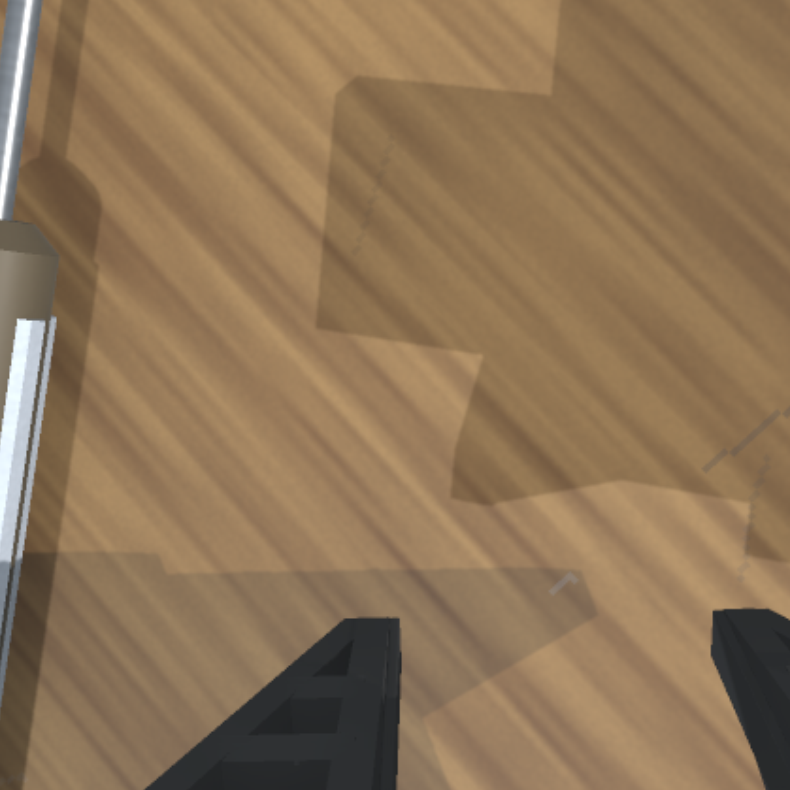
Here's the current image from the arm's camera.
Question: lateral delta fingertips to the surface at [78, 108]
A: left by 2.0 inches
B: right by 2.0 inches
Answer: A

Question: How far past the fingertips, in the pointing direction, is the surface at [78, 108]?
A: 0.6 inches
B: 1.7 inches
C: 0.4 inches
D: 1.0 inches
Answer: B

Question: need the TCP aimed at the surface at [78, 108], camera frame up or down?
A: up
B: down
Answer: A

